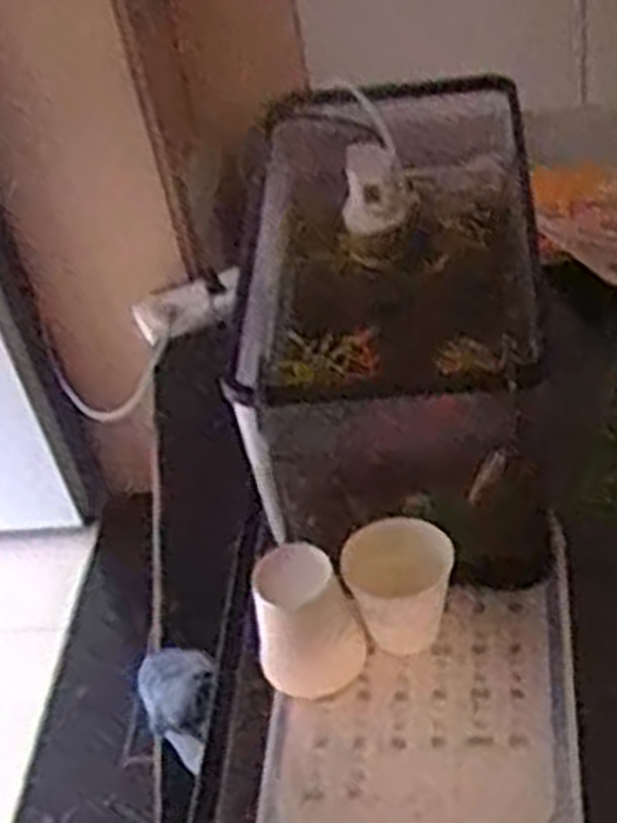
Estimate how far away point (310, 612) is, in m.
0.789
